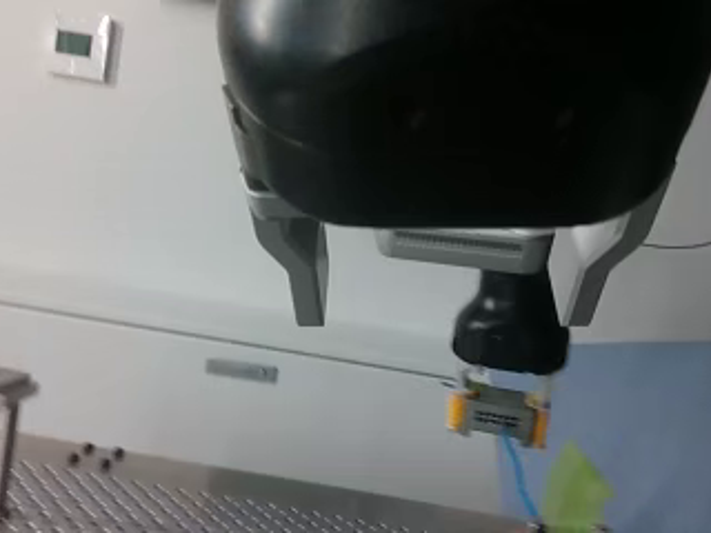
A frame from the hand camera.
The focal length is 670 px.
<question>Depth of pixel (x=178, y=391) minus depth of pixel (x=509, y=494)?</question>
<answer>30.2 centimeters</answer>
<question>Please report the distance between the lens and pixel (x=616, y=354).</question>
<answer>107.2 centimeters</answer>
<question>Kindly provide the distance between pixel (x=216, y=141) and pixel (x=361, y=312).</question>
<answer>43.9 centimeters</answer>
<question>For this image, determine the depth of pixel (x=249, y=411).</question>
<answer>111.8 centimeters</answer>
